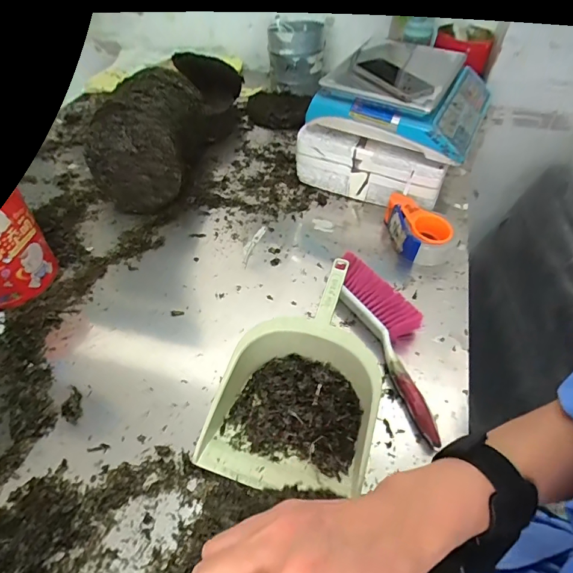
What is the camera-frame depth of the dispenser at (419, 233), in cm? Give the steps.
Edge pixels: (385, 212), (452, 249)
True size across the view ≈ 15.9 cm
Size in the image = √((452 − 385)² + (249 − 212)²) = 77 px
Focal length ≈ 410 px
Depth = focal length × true size ÷ size in the image = 410 × 15.9 ÷ 77 = 84.7 cm
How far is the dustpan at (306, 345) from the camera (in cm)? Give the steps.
Edge pixels: (340, 258), (340, 496)
True size across the view ≈ 35.4 cm
Size in the image = 496 − 258 = 238 px
Depth = focal length × true size ÷ size in the image = 410 × 35.4 ÷ 238 = 61.0 cm
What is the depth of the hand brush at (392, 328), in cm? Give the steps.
Edge pixels: (344, 279), (441, 446)
True size across the view ≈ 31.4 cm
Size in the image = √((441 − 344)² + (446 − 279)²) = 193 px
Depth = focal length × true size ÷ size in the image = 410 × 31.4 ÷ 193 = 66.7 cm
